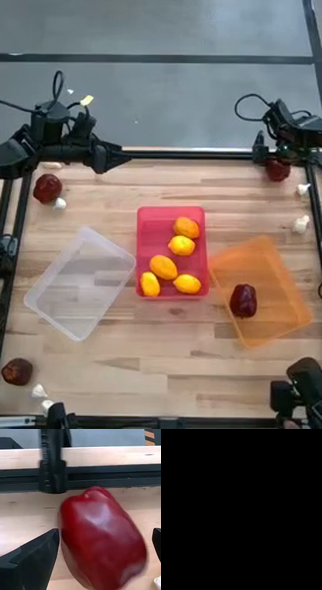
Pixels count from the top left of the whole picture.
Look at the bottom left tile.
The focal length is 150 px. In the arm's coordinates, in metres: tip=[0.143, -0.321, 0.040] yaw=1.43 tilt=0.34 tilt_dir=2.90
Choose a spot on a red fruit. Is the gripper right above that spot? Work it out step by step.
Red fruit: pixel (101, 542)
Spot straight below the gripper: (109, 534)
Error right in the image ≈ -0.007 m
Error up in the image ≈ -0.004 m
Image right, in the arm's axes = (cos(yaw), sin(yaw)) = (cos(1.43), sin(1.43)) = (0.140, 0.990)
Image up, in the arm's axes = (-sin(yaw), cos(yaw)) = (-0.990, 0.140)
Move = error right × image right + error up × image up = -0.007 × (0.140, 0.990) + (-0.004) × (-0.990, 0.140) = (0.003, -0.007) m
New position = tip + move = (0.143, -0.321) + (0.003, -0.007) = (0.146, -0.328) m
Length of the move = √(0.003² + (-0.007)²) = 0.008 m
Lined up (within 0.02 m)? 0.008 < 0.02, so yes
